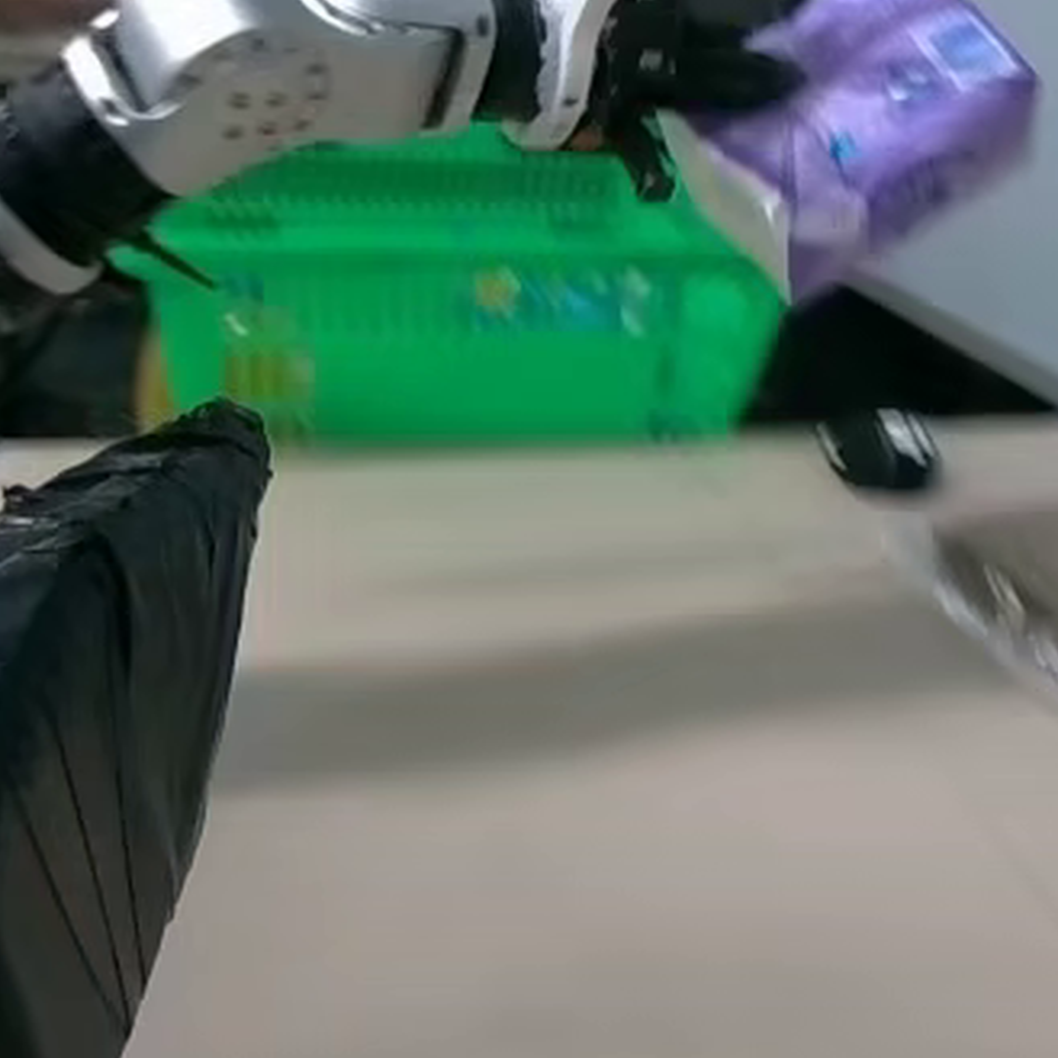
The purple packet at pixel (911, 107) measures 114 millimeters across.
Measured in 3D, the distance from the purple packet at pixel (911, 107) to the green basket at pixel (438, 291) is 302 millimeters.
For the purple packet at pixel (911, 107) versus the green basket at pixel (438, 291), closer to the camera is the purple packet.
